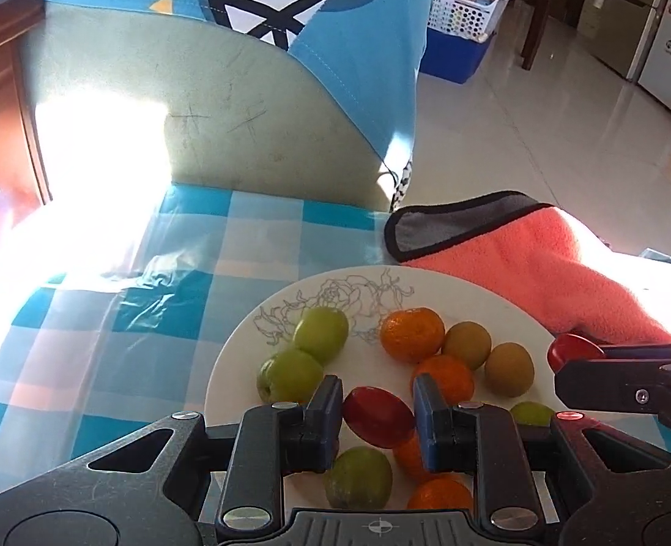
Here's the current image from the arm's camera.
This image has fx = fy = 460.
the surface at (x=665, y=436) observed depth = 22.0 cm
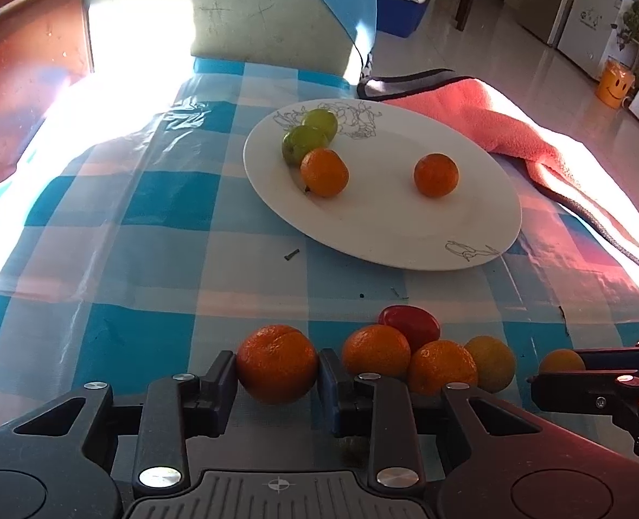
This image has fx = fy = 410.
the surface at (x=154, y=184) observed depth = 25.3 cm
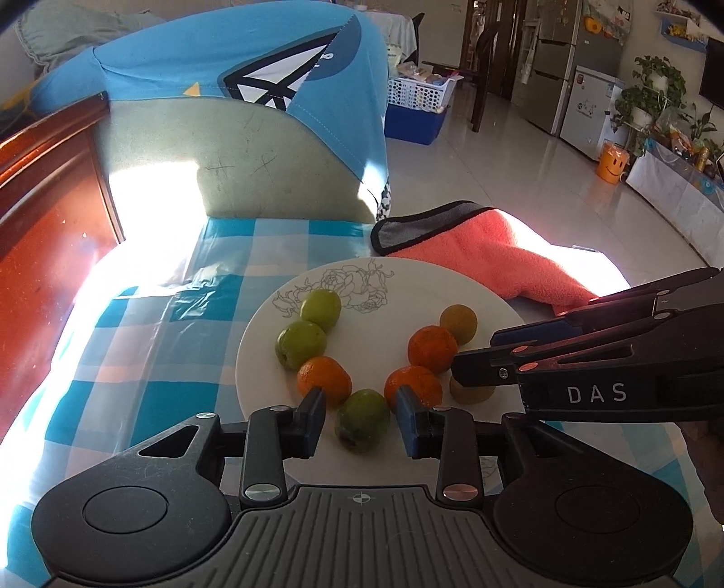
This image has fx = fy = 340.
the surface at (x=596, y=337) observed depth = 10.3 cm
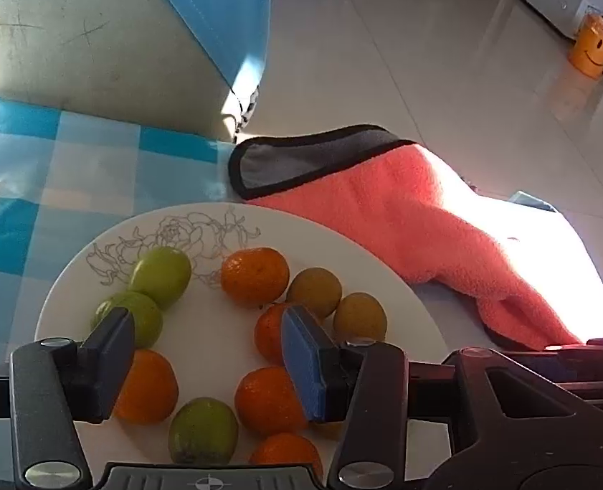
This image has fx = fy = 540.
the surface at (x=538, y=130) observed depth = 151.0 cm
